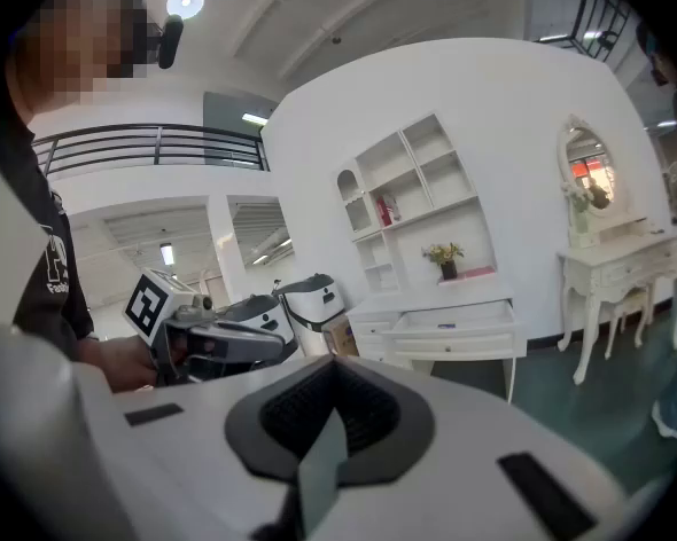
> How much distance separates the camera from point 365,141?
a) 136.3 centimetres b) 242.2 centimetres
a
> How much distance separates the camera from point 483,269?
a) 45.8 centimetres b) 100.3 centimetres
b
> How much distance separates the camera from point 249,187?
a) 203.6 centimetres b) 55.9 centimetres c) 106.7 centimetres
a
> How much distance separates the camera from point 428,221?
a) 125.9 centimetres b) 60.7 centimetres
a
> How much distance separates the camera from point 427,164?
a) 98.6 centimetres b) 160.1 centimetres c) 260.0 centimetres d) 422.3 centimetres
a
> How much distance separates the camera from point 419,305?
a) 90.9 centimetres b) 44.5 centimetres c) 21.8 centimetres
a
